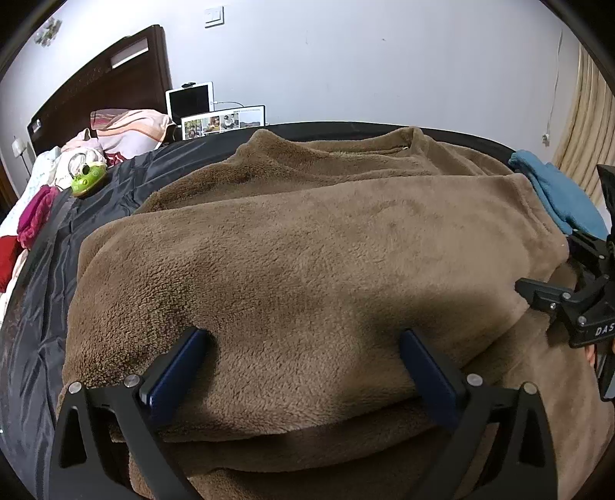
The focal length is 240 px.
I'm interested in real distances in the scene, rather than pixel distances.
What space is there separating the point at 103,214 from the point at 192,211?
0.189 metres

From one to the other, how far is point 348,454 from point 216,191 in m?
0.207

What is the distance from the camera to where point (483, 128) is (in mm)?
688

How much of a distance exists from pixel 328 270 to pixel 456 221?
0.106 metres

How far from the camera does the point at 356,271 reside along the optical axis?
0.115 meters

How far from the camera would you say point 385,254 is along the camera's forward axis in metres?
0.123

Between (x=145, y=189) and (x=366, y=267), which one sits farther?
(x=145, y=189)

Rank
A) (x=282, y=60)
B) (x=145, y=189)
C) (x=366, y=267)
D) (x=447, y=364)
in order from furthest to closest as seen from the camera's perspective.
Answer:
(x=282, y=60) → (x=145, y=189) → (x=366, y=267) → (x=447, y=364)

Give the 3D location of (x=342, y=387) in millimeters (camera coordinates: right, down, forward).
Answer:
(16, 50, 85)

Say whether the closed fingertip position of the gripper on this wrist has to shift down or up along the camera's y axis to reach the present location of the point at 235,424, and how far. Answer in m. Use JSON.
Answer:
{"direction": "down", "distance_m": 0.029}

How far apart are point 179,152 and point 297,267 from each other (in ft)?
1.018

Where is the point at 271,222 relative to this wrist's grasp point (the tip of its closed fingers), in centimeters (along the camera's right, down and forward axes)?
(-1.8, -5.9, 0.3)

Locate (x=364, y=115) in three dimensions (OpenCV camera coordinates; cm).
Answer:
(24.6, -59.7, 79.4)

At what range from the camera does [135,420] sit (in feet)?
0.144

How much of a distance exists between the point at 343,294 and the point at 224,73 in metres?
1.037

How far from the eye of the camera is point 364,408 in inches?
3.21

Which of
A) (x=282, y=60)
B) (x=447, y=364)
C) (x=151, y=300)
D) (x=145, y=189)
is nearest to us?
(x=447, y=364)

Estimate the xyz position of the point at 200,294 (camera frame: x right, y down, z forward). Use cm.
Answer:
(-4.9, 1.4, 10.3)

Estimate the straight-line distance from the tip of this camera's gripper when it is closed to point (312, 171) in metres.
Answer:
0.139

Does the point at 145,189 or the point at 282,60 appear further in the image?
the point at 282,60

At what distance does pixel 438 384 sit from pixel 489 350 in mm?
62

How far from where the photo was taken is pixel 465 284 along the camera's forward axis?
11.0cm

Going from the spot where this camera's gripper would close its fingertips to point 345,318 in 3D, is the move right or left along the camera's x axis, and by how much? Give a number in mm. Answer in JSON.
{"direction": "right", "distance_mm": 19}

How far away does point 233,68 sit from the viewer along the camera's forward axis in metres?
0.675

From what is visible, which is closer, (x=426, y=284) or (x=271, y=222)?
(x=426, y=284)

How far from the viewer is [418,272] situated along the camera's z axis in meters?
0.117

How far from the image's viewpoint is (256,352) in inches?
3.72
